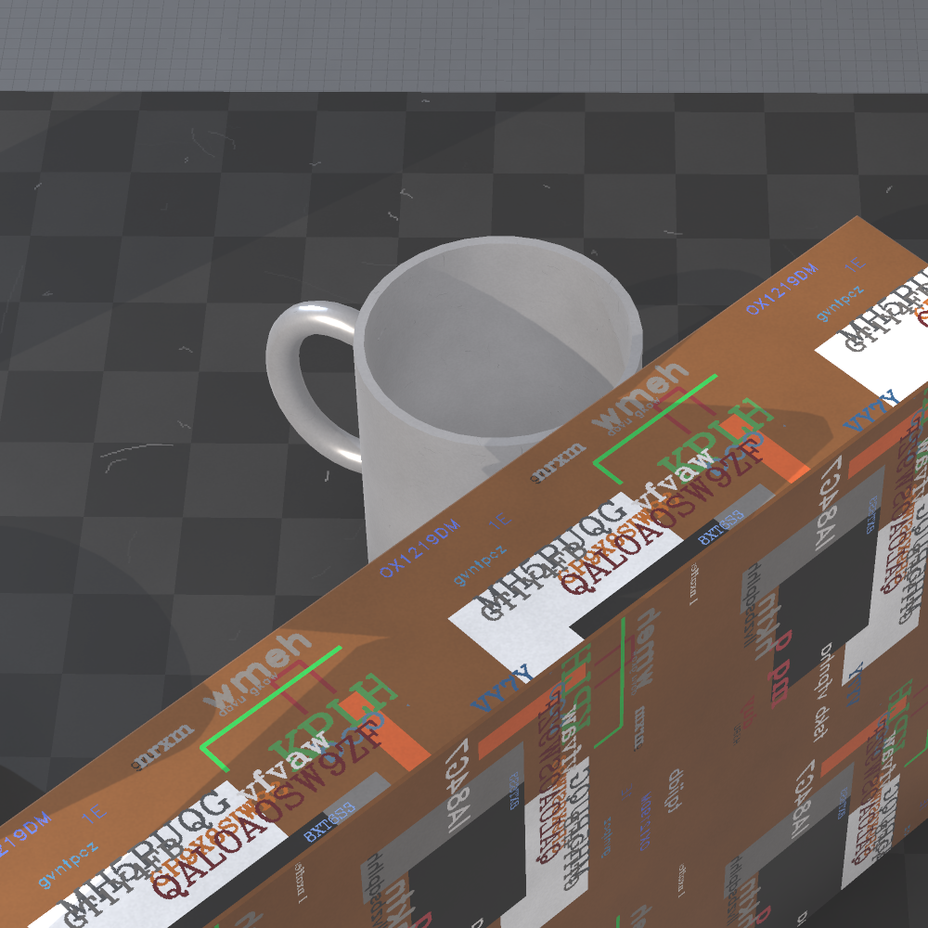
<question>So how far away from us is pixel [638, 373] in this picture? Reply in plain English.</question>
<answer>The camera's distance to pixel [638, 373] comes out to 80.7 cm.</answer>
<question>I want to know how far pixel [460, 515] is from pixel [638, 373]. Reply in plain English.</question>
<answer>The distance of pixel [460, 515] from pixel [638, 373] is about 6.1 cm.</answer>
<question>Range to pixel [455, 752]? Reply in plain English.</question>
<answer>Seen from the camera, pixel [455, 752] lies at a depth of 73.9 cm.</answer>
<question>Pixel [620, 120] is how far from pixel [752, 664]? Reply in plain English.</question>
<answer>The distance from pixel [752, 664] to pixel [620, 120] is 37.4 cm.</answer>
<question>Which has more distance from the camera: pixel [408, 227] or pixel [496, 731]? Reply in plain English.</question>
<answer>Between pixel [496, 731] and pixel [408, 227], the more distant from the lens is pixel [408, 227].</answer>
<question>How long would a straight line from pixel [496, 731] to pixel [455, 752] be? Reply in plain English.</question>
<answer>The distance from pixel [496, 731] to pixel [455, 752] is 1.3 cm.</answer>
